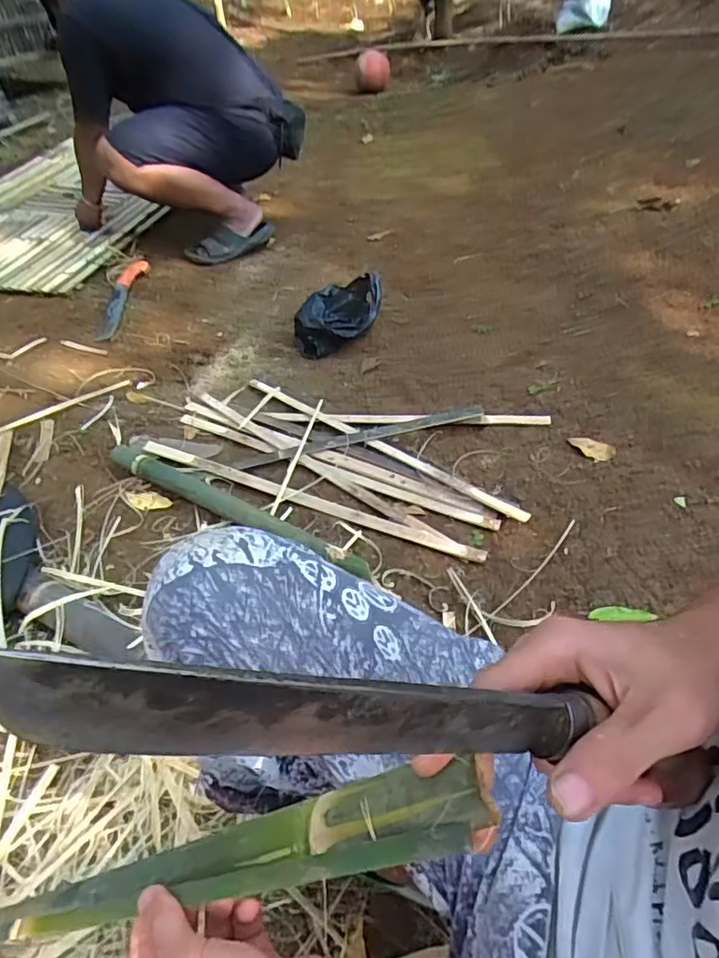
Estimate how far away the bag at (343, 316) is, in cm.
140.3
